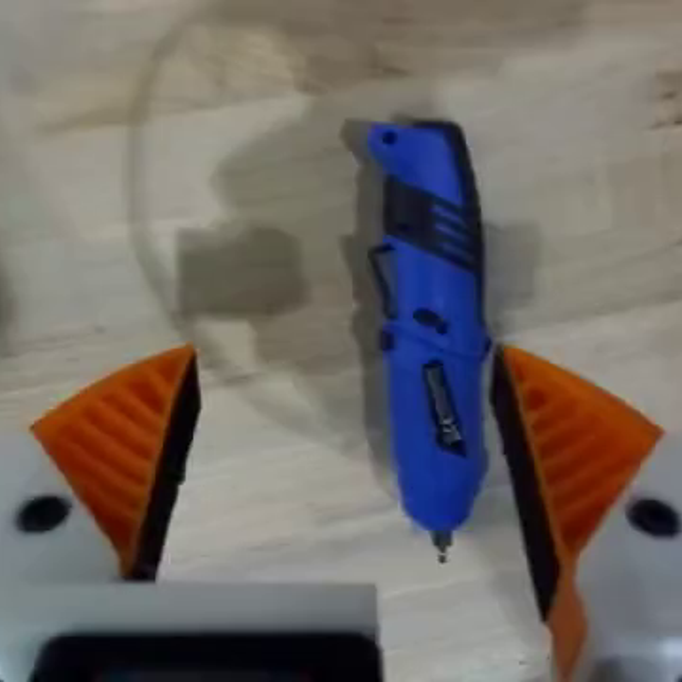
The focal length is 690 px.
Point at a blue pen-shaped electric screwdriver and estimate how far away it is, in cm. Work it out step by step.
Position in the image: (429, 258)
Edge pixels: (381, 344), (487, 339)
Size in pixels = √((487 − 381)² + (344 − 339)²) = 106 px
Real size ≈ 5.0 cm
Distance = focal length × real size ÷ size in pixels = 690 × 5.0 ÷ 106 = 32.5 cm
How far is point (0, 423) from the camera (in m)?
0.35
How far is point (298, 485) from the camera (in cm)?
37.5
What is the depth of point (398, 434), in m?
0.34
